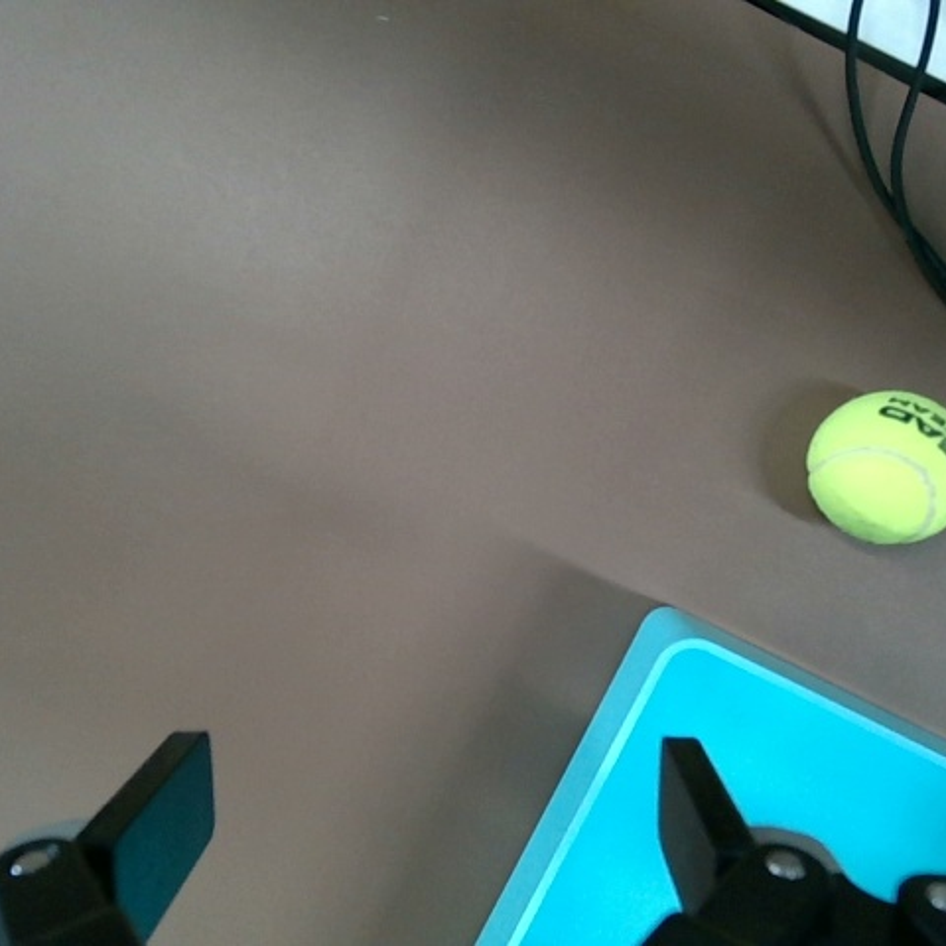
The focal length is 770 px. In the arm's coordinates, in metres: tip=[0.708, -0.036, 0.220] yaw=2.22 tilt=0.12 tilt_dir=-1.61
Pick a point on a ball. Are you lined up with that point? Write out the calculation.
Ball: at (889, 464)
Spot straight below the gripper: (508, 577)
Offset right in the image ≈ 0.160 m
Offset up in the image ≈ 0.055 m
Image right, in the arm's axes = (cos(yaw), sin(yaw)) = (cos(2.22), sin(2.22)) = (-0.605, 0.797)
Image up, in the arm's axes = (-sin(yaw), cos(yaw)) = (-0.797, -0.605)
Move = offset right × image right + offset up × image up = 0.160 × (-0.605, 0.797) + 0.055 × (-0.797, -0.605) = (-0.141, 0.094) m
New position = tip + move = (0.708, -0.036) + (-0.141, 0.094) = (0.567, 0.058) m
Length of the move = √((-0.141)² + 0.094²) = 0.169 m
Lined up (within 0.02 m)? 0.169 ≥ 0.02, so no
